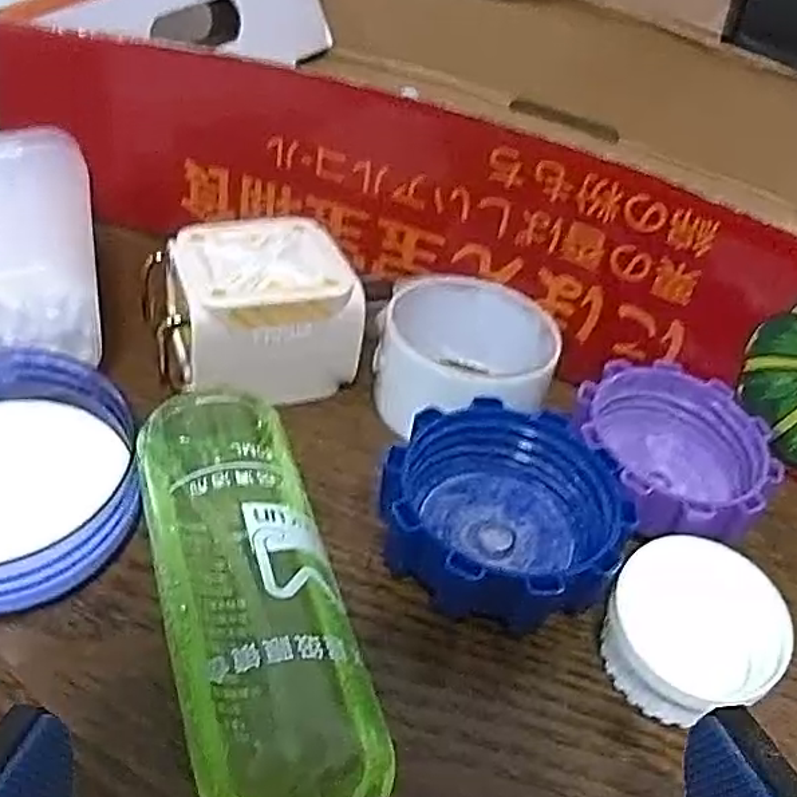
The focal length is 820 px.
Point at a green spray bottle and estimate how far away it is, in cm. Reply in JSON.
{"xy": [284, 722], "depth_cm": 11.7}
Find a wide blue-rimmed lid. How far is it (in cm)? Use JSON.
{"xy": [2, 378], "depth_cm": 18.5}
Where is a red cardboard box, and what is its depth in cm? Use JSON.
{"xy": [648, 178], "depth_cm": 17.6}
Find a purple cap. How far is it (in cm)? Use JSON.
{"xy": [701, 469], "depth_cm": 18.8}
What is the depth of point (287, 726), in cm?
11.6
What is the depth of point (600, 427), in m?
0.186
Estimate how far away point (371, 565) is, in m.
0.175
